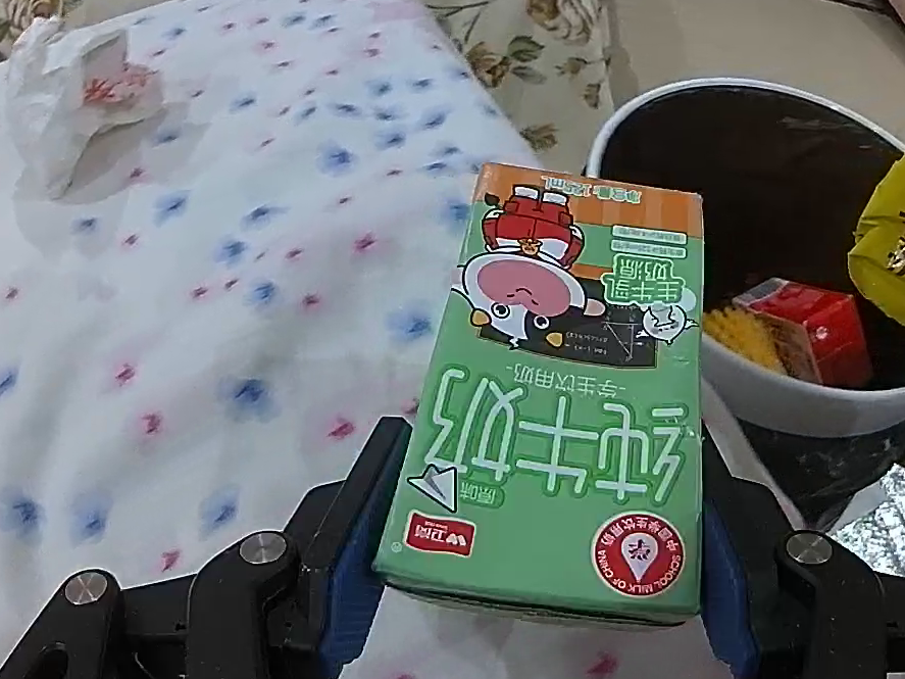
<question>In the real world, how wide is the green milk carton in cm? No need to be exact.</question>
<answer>4</answer>
